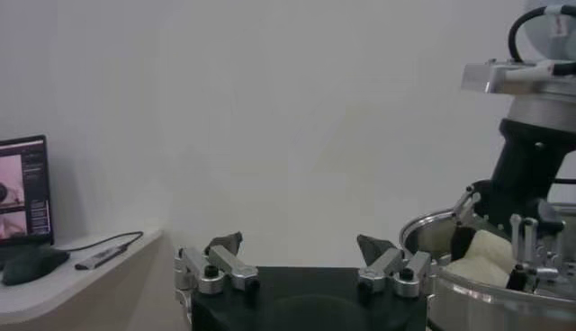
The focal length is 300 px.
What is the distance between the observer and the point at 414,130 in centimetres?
64.6

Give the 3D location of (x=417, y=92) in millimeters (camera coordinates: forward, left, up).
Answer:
(637, -276, 161)

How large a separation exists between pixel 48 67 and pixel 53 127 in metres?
0.141

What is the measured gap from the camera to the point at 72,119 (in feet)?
2.289

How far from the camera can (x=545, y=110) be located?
0.269 metres

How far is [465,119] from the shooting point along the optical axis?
634 millimetres

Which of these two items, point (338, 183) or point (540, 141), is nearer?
point (540, 141)

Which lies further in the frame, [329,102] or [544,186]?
[329,102]

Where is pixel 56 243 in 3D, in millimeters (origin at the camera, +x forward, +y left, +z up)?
(697, 555, -182)

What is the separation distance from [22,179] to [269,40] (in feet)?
2.121

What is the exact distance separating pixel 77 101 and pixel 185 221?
0.382m

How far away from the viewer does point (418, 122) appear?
2.110ft

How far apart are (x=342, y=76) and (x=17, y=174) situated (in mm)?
769

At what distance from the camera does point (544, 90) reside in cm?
26.6

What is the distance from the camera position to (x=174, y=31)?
66.3 centimetres

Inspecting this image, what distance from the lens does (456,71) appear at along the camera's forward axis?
2.051ft

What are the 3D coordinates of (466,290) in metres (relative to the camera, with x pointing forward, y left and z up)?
(0.262, -0.158, -0.111)

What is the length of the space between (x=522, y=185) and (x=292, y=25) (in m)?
0.531

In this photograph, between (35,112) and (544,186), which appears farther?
(35,112)

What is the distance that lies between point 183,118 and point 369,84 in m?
0.426

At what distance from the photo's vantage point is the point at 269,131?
0.669 meters
